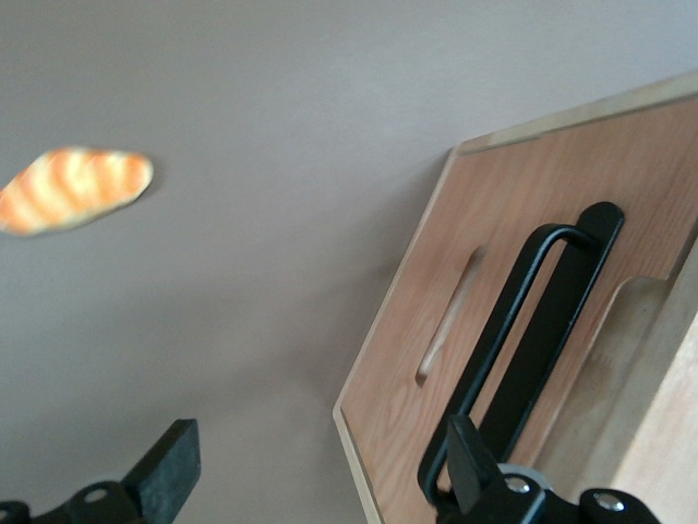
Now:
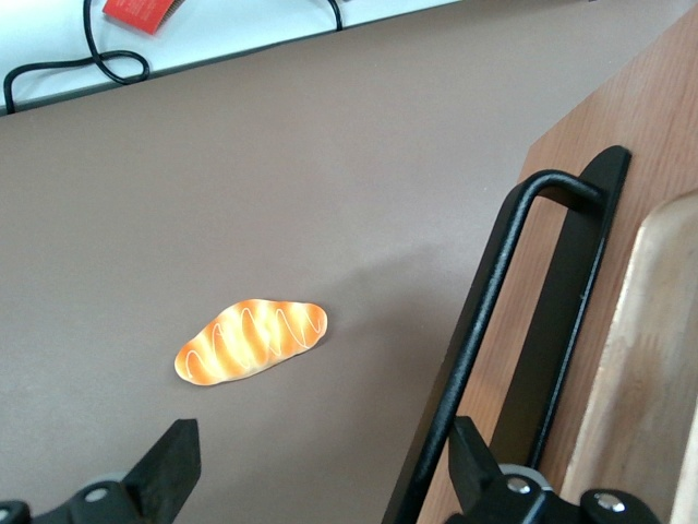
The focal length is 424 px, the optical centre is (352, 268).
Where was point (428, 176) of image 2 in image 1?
[262, 18]
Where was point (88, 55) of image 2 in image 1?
out of view
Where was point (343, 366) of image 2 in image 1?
[173, 216]
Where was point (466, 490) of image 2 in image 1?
on the gripper
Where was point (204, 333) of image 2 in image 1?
[16, 181]
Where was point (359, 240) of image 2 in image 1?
[185, 89]
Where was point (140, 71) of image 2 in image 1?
out of view
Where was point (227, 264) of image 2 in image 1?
[39, 110]
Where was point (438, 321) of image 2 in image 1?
[269, 176]
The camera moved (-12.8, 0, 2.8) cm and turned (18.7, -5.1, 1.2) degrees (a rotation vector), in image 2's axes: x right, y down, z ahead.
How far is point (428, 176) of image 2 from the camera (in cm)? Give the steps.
Match in image 1: (262, 18)
Lens distortion: small
Corrected for the turn = (262, 18) rotated by (-18.7, 5.1, -1.2) degrees = (306, 183)
Shift in x = 306 - 428 = -122 px
Pixels from centre = 306 - 352 = -46 px
Depth = (focal length × move right - pixels from centre × move ahead) / shift = (424 × (-12.8) - (-46) × 2.8) / (-122) = (-5427.2 - (-128.8)) / (-122) = -5298.4 / (-122) = 43.4 cm
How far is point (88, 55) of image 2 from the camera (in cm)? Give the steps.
Match in image 1: out of view, so can't triangulate
Depth by eye ≈ 42.4 cm
